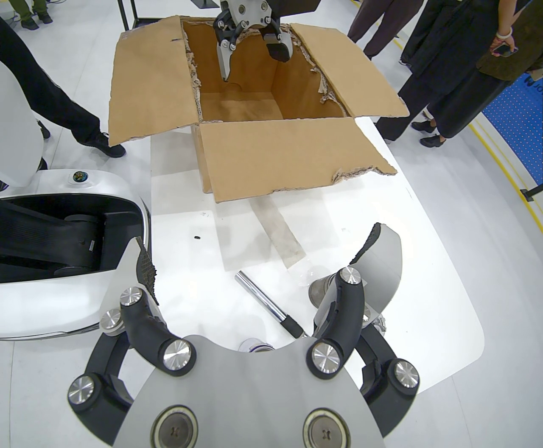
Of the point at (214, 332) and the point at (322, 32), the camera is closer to the point at (214, 332).
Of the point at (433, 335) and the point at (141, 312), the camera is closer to the point at (141, 312).
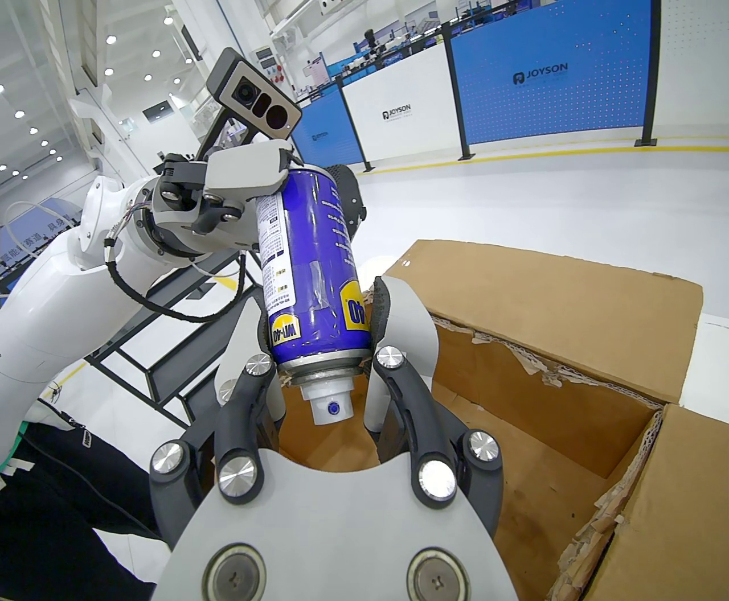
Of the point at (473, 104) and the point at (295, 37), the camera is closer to the point at (473, 104).
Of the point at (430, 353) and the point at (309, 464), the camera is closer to the point at (430, 353).
